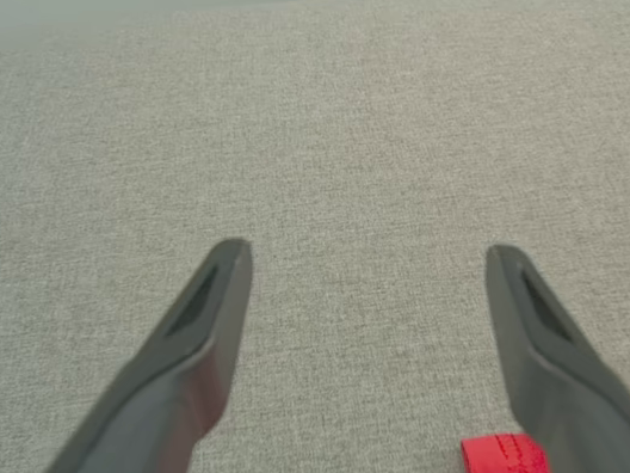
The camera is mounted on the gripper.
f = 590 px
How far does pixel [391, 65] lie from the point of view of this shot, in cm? approx. 34.1 cm
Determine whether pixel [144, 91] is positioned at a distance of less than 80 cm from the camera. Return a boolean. true
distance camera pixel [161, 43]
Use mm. approx. 378 mm
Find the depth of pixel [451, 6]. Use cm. approx. 38.2 cm
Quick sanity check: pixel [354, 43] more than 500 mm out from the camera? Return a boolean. false
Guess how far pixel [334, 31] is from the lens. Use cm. approx. 36.9 cm
